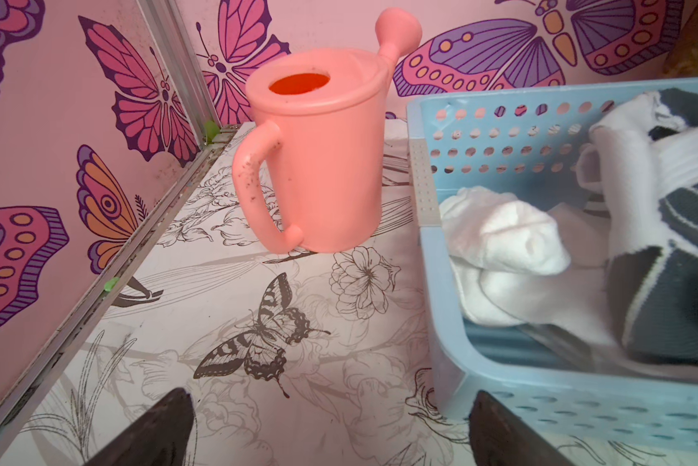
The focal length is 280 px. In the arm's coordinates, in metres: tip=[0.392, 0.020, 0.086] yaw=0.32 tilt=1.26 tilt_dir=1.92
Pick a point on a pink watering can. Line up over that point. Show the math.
Pink watering can: at (317, 93)
Spot straight below the gripper: (344, 457)
Offset right in the picture ≈ -0.003 m
Offset up in the picture ≈ 0.141 m
Picture right, in the arm's axes = (cos(yaw), sin(yaw)) = (cos(0.32), sin(0.32)) = (0.949, 0.315)
Picture up, in the arm's axes = (-sin(yaw), cos(yaw)) = (-0.315, 0.949)
Move = offset right · picture right + offset up · picture up = -0.003 · (0.949, 0.315) + 0.141 · (-0.315, 0.949) = (-0.047, 0.133) m
New position = tip + move = (0.392, 0.020) + (-0.047, 0.133) = (0.345, 0.153) m
Distance to move = √((-0.047)² + 0.133²) = 0.141 m
Lined up to begin with (within 0.02 m)? 0.141 ≥ 0.02, so no
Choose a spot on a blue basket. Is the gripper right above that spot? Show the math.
Blue basket: at (476, 143)
Spot straight below the gripper: (344, 457)
Offset right in the picture ≈ 0.121 m
Offset up in the picture ≈ 0.190 m
Picture right, in the arm's axes = (cos(yaw), sin(yaw)) = (cos(0.32), sin(0.32)) = (0.949, 0.315)
Picture up, in the arm's axes = (-sin(yaw), cos(yaw)) = (-0.315, 0.949)
Move = offset right · picture right + offset up · picture up = 0.121 · (0.949, 0.315) + 0.190 · (-0.315, 0.949) = (0.055, 0.218) m
New position = tip + move = (0.392, 0.020) + (0.055, 0.218) = (0.447, 0.238) m
Distance to move = √(0.055² + 0.218²) = 0.225 m
Lined up (within 0.02 m)? 0.225 ≥ 0.02, so no
